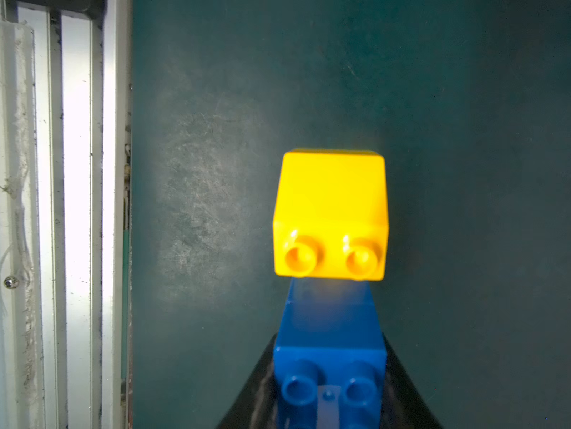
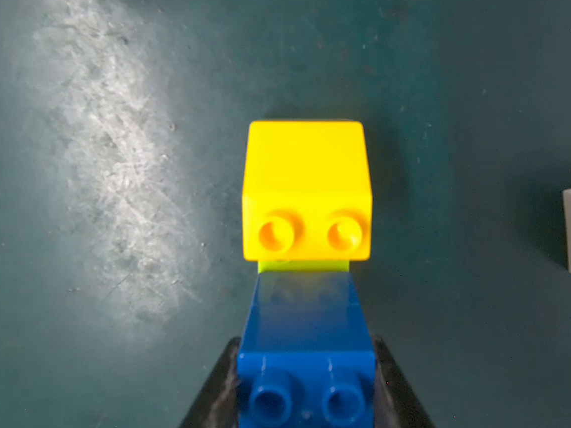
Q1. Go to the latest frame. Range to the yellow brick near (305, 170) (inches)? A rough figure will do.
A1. 4 inches.

